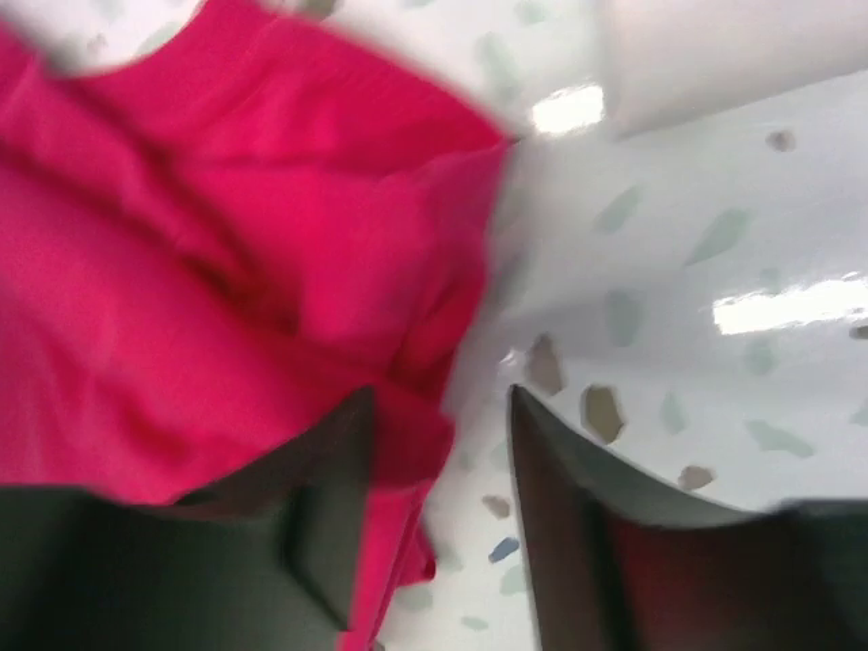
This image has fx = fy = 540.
The distance from the gripper fingertips to the pink cloth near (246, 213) is what?
Options: 0.180 m | 0.039 m | 0.084 m | 0.018 m
=> 0.084 m
